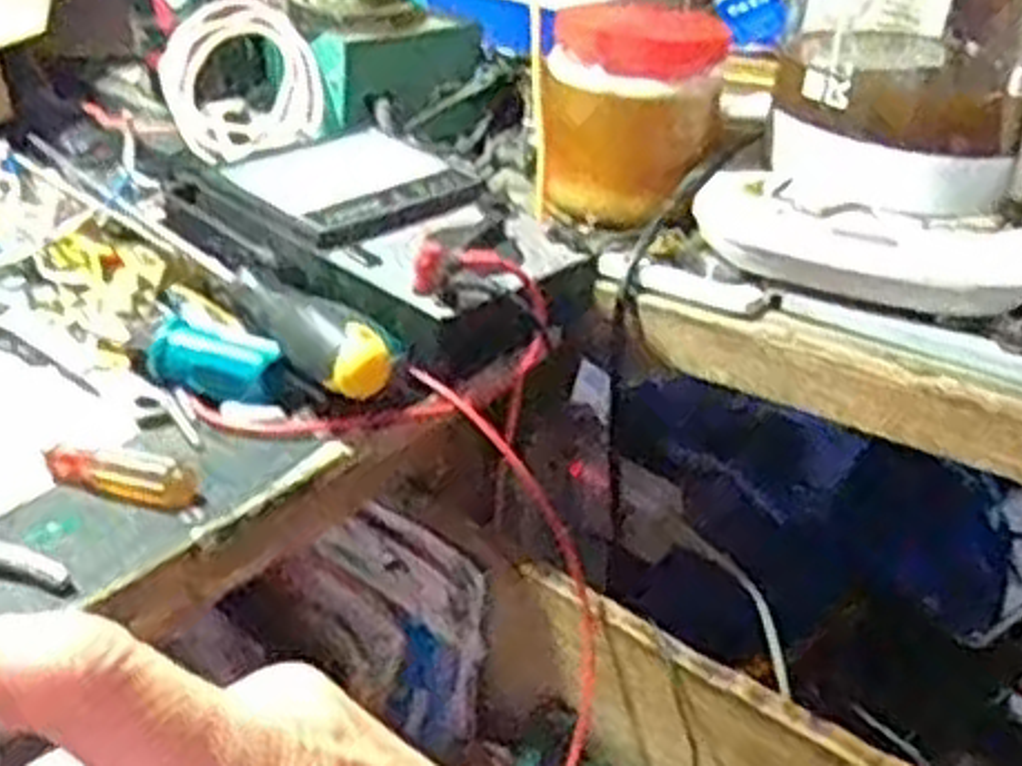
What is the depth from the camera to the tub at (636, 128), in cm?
69.6
